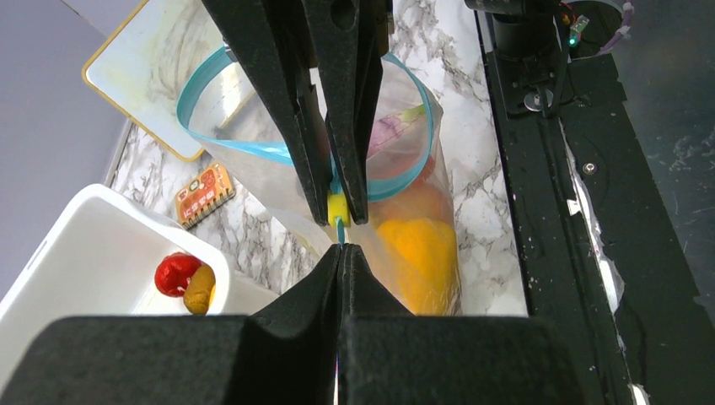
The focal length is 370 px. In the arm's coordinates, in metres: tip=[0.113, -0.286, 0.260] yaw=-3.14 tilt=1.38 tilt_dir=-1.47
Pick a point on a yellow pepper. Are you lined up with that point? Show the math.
Yellow pepper: at (403, 234)
Spot straight below the gripper: (459, 334)
Offset right in the picture ≈ 0.005 m, ignoring height (the point only appears left of the landing spot because of the viewpoint)
Offset up in the picture ≈ 0.033 m
Picture right, in the arm's axes = (cos(yaw), sin(yaw)) = (cos(-3.14), sin(-3.14)) = (-1.000, -0.002)
Picture up, in the arm's axes = (-sin(yaw), cos(yaw)) = (0.002, -1.000)
Move = offset right × picture right + offset up × picture up = 0.005 × (-1.000, -0.002) + 0.033 × (0.002, -1.000) = (-0.005, -0.033) m
Goal = tip + move = (0.113, -0.286) + (-0.005, -0.033) = (0.108, -0.319) m
Distance to move = √((-0.005)² + (-0.033)²) = 0.033 m
Lined up (within 0.02 m)? 0.033 ≥ 0.02, so no
